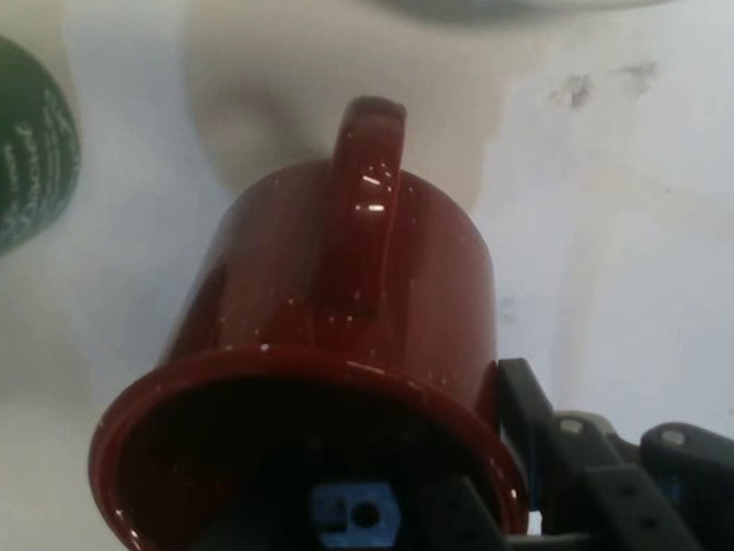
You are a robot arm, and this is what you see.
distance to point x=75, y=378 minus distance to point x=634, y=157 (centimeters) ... 4.4
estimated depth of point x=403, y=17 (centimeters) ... 26.1
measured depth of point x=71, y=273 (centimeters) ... 30.0
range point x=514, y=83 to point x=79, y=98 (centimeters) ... 14.9
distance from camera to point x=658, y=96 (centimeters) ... 26.3
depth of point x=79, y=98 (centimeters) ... 27.8
